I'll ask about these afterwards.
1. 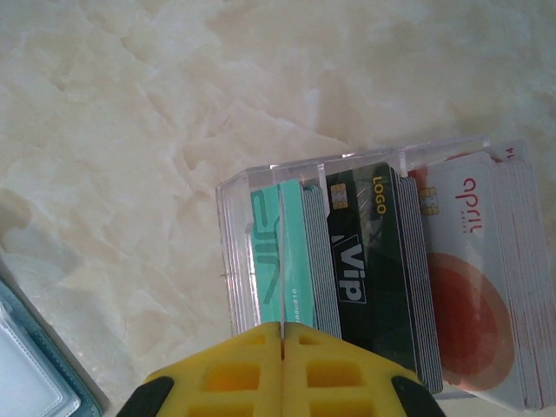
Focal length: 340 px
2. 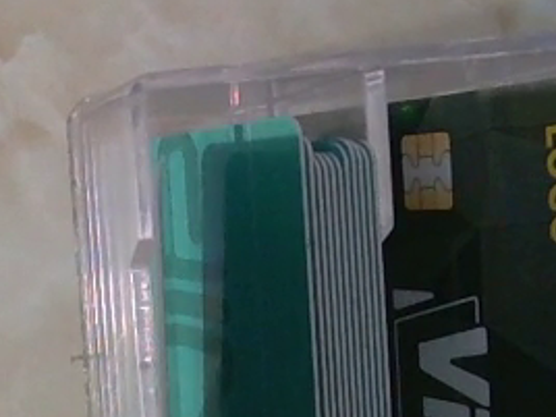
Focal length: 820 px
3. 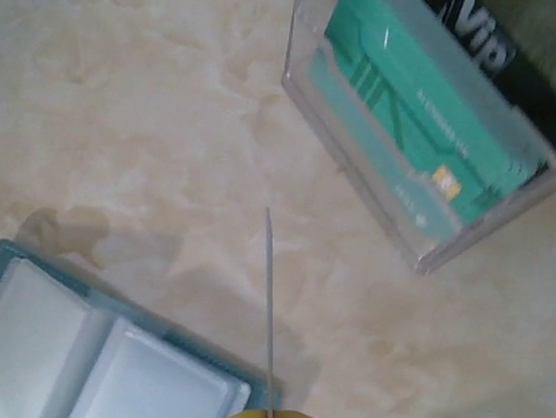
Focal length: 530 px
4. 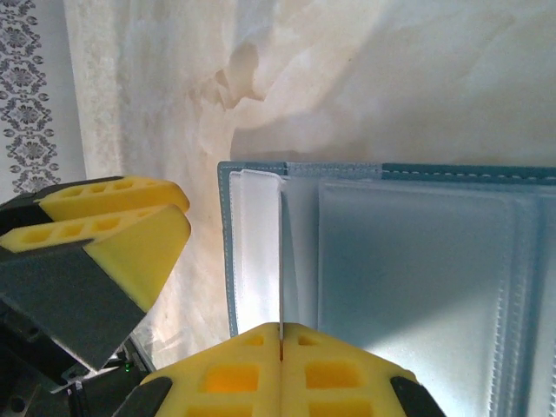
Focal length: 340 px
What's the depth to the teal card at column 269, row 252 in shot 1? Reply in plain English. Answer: The camera is 158 mm from the teal card at column 269, row 252 in shot 1.
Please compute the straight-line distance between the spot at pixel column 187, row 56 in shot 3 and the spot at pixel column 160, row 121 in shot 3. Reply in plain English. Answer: Around 34 mm, point to point.
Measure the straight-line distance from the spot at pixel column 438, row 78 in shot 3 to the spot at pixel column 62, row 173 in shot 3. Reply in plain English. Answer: Close to 182 mm.
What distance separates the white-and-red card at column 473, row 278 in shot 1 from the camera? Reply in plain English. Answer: It's about 125 mm away.
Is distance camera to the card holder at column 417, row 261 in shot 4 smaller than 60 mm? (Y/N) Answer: N
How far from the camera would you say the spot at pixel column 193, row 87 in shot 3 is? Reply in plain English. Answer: I'd say 249 mm.
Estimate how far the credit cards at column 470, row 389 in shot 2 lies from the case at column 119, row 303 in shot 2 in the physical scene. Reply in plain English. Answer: Best guess: 71 mm.
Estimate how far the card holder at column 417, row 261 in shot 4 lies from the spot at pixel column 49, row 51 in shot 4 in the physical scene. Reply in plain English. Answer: About 698 mm.
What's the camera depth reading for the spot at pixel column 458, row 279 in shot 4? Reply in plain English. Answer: Its depth is about 84 mm.
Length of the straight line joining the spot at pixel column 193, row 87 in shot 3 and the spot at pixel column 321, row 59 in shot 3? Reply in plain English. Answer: Somewhere around 67 mm.
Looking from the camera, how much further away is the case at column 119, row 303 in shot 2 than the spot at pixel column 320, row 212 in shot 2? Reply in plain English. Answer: It's 48 mm deeper.
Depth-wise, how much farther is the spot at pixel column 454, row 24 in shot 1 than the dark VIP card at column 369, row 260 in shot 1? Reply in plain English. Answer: by 62 mm
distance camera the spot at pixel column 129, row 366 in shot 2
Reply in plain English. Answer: Estimated at 158 mm.
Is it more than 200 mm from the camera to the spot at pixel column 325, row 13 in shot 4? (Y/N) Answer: N
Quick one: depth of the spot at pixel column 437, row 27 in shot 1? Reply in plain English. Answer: Around 204 mm.
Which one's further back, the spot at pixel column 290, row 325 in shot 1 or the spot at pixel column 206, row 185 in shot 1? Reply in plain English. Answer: The spot at pixel column 206, row 185 in shot 1 is the more distant one.
